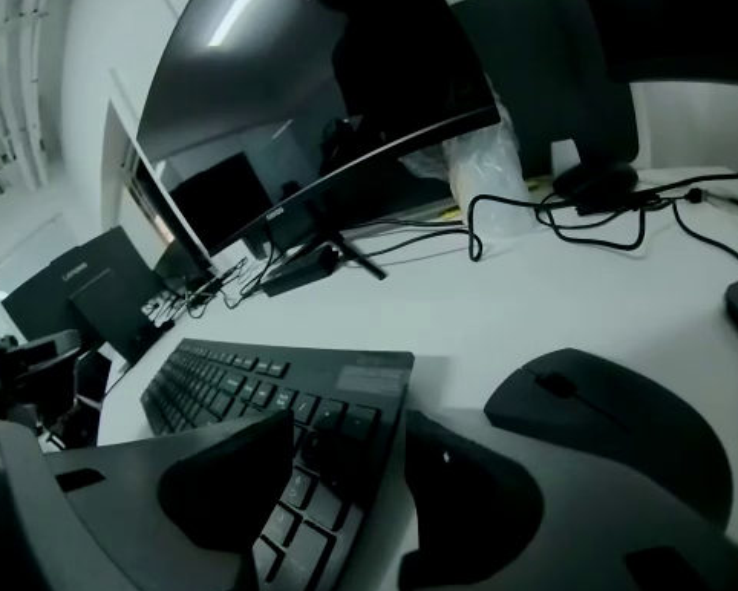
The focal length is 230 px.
farthest of the surface at (x=143, y=184) and the surface at (x=173, y=149): the surface at (x=143, y=184)
camera-to-surface at (x=201, y=117) distance: 25.2 centimetres
depth excess of the surface at (x=372, y=308) over the surface at (x=216, y=409): 8.7 centimetres
